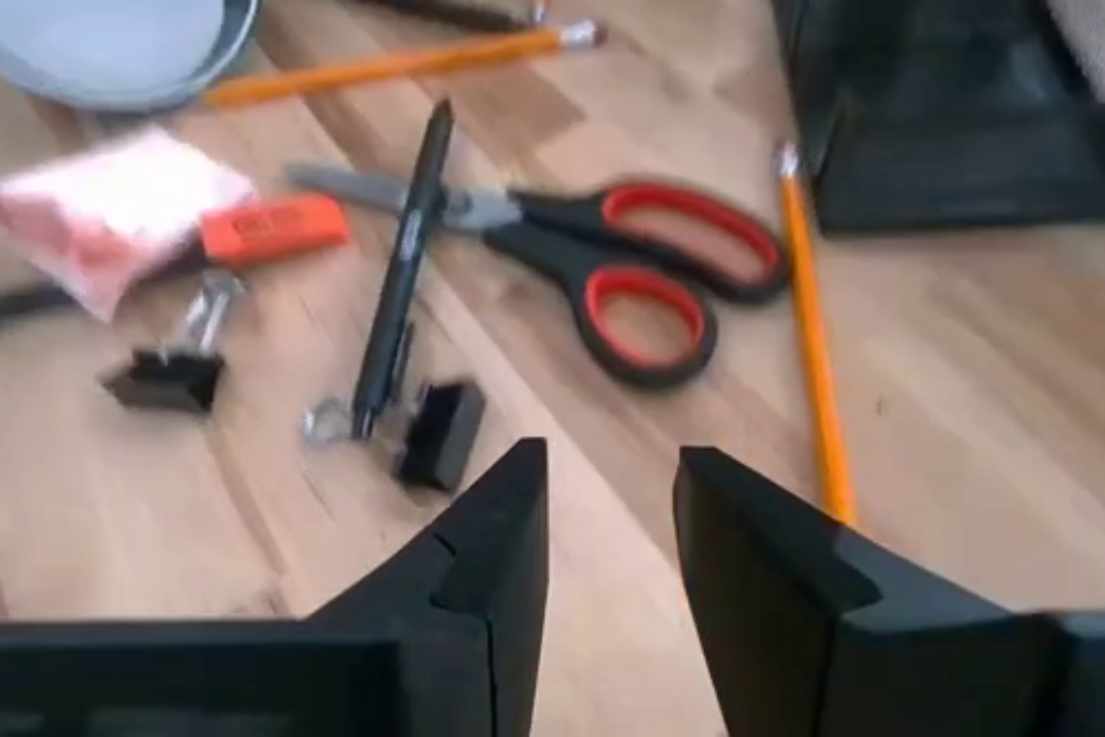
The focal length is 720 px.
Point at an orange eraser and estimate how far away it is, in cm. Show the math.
Position in the image: (261, 230)
Edges: (203, 243), (343, 212)
Size in pixels = √((343 - 203)² + (243 - 212)²) = 143 px
Physical size ≈ 5.0 cm
Depth = focal length × physical size / size in pixels = 720 × 5.0 / 143 = 25.2 cm
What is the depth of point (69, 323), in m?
0.26
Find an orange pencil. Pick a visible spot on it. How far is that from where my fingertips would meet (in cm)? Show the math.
Where the fingertips would meet: at (620, 461), depth ≈ 10.9 cm
Orange pencil: at (481, 51), depth ≈ 30.8 cm
Ahead = object depth - fingertip depth = 30.8 - 10.9 = 19.9 cm
Right of the fingertips ≈ -4.1 cm
Down from the fingertips ≈ -14.3 cm
Total distance = √(ahead² + right² + down²) = √(19.9² + (-4.1)² + (-14.3)²) = 24.8 cm
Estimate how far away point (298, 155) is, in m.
0.29
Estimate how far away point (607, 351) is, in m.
0.22
